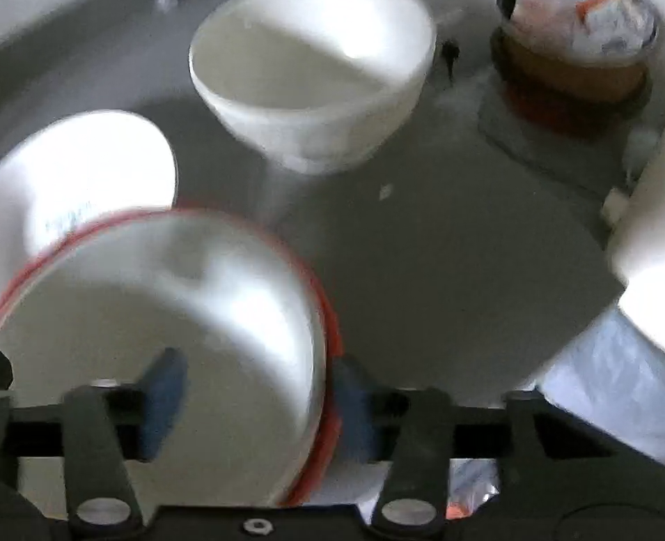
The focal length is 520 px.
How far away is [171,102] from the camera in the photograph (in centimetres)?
36.2

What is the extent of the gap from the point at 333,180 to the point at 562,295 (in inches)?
5.76

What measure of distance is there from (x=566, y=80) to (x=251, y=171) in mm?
416

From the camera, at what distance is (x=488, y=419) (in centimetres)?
8.7

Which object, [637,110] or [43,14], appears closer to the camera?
[43,14]

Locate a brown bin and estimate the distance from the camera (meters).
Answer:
[577, 56], 0.501 meters

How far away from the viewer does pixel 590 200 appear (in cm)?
52.9

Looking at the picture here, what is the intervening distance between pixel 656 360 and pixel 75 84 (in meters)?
0.617

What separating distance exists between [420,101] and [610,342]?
335 millimetres

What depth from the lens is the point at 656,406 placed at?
440 mm

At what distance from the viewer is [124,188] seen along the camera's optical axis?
1.001 ft

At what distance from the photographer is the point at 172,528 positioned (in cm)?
5.4

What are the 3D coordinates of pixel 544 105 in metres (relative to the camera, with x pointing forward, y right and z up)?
(0.571, 0.264, 0.194)

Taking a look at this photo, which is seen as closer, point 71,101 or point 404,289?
point 404,289

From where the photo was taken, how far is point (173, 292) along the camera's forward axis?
19.7cm

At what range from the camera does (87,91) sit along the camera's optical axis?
1.276 feet

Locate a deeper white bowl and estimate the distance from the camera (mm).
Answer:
(313, 70), 339 mm

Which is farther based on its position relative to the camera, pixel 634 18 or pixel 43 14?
pixel 634 18

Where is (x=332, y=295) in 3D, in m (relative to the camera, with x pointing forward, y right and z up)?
(0.265, 0.000, -0.013)
